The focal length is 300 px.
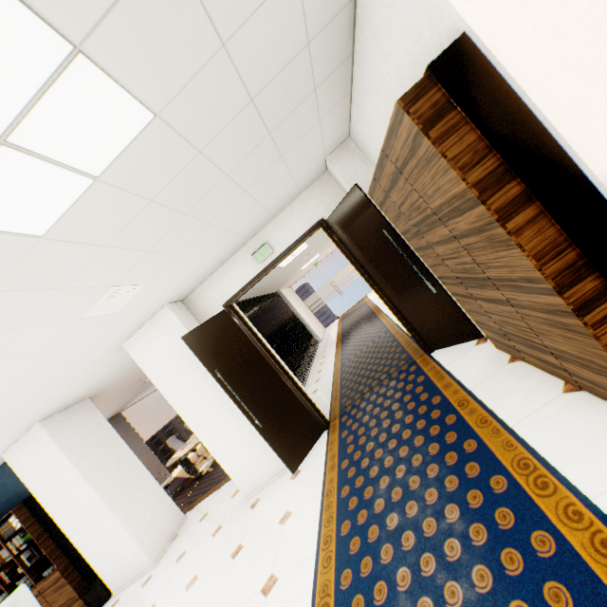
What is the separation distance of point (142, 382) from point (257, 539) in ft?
22.8

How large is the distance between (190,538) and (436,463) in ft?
14.7

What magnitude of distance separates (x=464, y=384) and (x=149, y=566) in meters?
5.64

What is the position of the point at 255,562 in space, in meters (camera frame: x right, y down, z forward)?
(-0.49, 2.64, 3.09)

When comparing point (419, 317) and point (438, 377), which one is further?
point (419, 317)

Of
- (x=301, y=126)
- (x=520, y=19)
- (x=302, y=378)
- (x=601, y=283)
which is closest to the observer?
(x=520, y=19)

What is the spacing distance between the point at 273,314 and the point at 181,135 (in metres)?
9.12

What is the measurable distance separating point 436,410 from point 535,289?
1852 mm

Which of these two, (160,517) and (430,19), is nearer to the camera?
(430,19)

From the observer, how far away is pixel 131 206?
6.94ft

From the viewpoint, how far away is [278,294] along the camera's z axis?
1378cm

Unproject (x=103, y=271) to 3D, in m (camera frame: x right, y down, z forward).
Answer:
(-1.69, -0.27, 2.57)

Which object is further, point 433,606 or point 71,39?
point 433,606

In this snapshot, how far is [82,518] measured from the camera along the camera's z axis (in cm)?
498

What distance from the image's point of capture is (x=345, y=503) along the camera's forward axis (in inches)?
113

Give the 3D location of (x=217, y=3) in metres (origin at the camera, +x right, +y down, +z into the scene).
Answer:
(-0.39, -1.36, 1.37)

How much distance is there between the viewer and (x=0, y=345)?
95.5 inches

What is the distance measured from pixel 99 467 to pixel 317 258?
1076 centimetres

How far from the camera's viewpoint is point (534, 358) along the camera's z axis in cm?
247

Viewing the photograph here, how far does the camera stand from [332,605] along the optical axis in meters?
2.06

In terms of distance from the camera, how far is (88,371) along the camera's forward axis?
454 centimetres

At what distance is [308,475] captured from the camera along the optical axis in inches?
152

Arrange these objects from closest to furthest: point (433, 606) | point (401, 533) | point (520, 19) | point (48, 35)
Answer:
point (48, 35) → point (520, 19) → point (433, 606) → point (401, 533)
